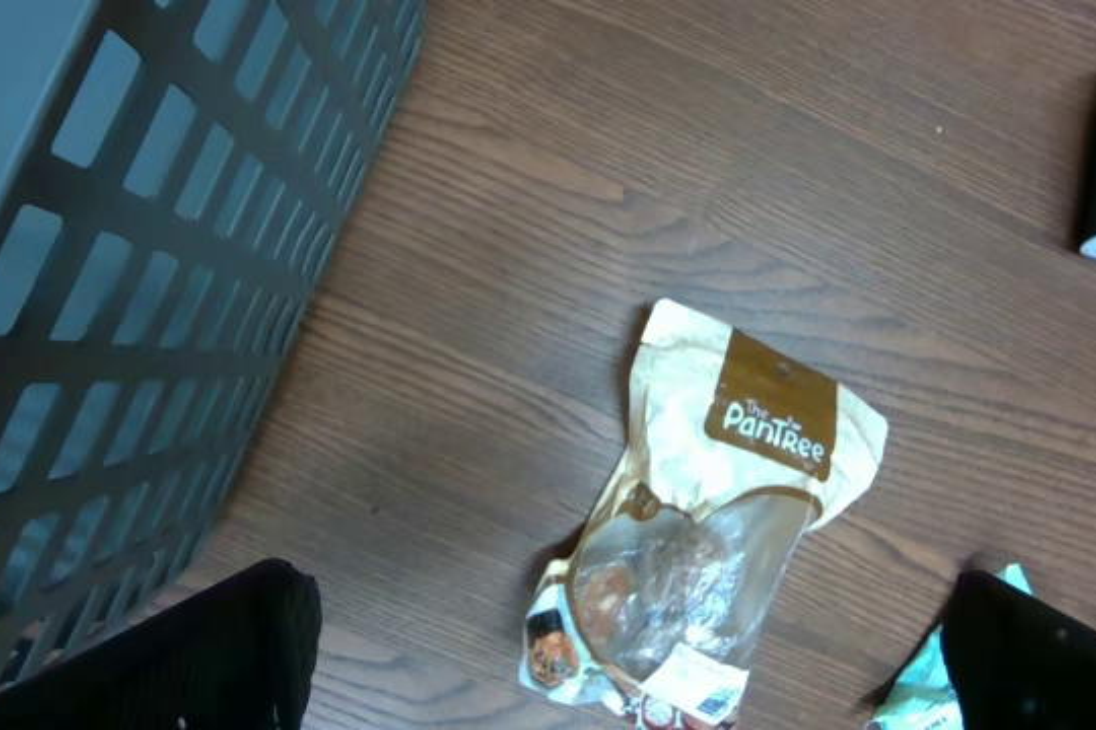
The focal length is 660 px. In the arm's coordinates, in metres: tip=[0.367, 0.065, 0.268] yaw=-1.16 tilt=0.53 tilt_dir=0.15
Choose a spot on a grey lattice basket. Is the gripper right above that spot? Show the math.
Grey lattice basket: pixel (183, 120)
Spot straight below the gripper: (548, 453)
Gap right in the picture ≈ -0.101 m
Gap up in the picture ≈ 0.097 m
Picture right, in the arm's axes = (cos(yaw), sin(yaw)) = (cos(-1.16), sin(-1.16)) = (0.399, -0.917)
Picture up, in the arm's axes = (-sin(yaw), cos(yaw)) = (0.917, 0.399)
Move = gap right · picture right + gap up · picture up = -0.101 · (0.399, -0.917) + 0.097 · (0.917, 0.399) = (0.049, 0.131) m
New position = tip + move = (0.367, 0.065) + (0.049, 0.131) = (0.416, 0.196) m
Length of the move = √(0.049² + 0.131²) = 0.140 m
Lined up (within 0.02 m)? 0.140 ≥ 0.02, so no
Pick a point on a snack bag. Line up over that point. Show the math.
Snack bag: pixel (756, 439)
Spot straight below the gripper: (548, 453)
Gap right in the picture ≈ 0.101 m
Gap up in the picture ≈ 0.012 m
Picture right, in the arm's axes = (cos(yaw), sin(yaw)) = (cos(-1.16), sin(-1.16)) = (0.399, -0.917)
Picture up, in the arm's axes = (-sin(yaw), cos(yaw)) = (0.917, 0.399)
Move = gap right · picture right + gap up · picture up = 0.101 · (0.399, -0.917) + 0.012 · (0.917, 0.399) = (0.051, -0.088) m
New position = tip + move = (0.367, 0.065) + (0.051, -0.088) = (0.418, -0.023) m
Length of the move = √(0.051² + (-0.088)²) = 0.102 m
Lined up before moving (within 0.02 m)? 0.102 ≥ 0.02, so no
